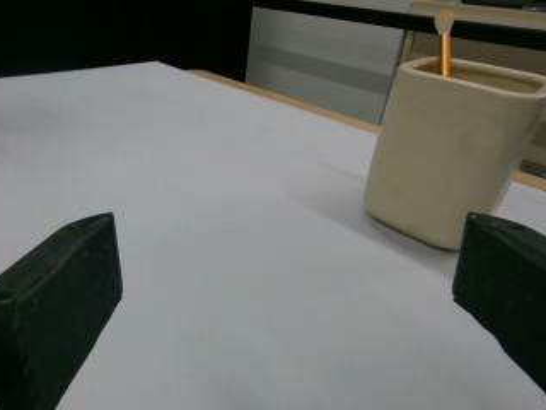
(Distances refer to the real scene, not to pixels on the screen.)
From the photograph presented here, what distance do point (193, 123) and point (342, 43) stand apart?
4.219 ft

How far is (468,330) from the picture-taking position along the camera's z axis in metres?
0.197

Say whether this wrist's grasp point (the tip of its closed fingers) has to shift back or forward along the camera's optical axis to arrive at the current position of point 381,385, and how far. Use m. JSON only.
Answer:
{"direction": "forward", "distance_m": 0.052}

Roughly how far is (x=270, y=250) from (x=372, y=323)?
0.076 metres

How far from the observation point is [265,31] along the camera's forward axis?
1.740 meters

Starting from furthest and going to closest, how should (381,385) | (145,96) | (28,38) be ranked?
(28,38) > (145,96) > (381,385)

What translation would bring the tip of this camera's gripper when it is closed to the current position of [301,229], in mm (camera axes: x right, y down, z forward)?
(16, 11, 147)

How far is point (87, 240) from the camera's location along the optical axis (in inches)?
3.01

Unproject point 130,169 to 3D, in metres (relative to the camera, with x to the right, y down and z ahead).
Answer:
(-0.121, -0.030, 0.309)

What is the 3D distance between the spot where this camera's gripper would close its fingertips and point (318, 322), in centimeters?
9.7

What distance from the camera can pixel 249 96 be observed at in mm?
535

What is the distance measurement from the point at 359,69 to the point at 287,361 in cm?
150.8

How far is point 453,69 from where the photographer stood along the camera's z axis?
0.270 metres

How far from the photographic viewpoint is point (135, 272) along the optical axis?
0.206 metres

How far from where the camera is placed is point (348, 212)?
28.6cm

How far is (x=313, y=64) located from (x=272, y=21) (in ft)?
0.973

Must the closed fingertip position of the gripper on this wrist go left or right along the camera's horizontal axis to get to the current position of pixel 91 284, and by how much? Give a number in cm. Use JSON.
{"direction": "left", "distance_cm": 4.2}

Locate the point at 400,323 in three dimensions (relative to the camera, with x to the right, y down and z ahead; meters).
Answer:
(0.066, 0.062, 0.196)

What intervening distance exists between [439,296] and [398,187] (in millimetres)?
74

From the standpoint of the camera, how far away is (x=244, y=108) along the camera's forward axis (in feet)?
1.578

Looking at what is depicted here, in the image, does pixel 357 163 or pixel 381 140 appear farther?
pixel 357 163

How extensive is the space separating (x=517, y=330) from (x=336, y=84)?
1.620 m

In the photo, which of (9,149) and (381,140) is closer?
(381,140)

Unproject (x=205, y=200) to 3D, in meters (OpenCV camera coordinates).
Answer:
(-0.051, -0.003, 0.279)

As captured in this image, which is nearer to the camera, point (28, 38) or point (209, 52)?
point (28, 38)

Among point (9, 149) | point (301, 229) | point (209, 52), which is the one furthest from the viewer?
point (209, 52)

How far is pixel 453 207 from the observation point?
0.761ft
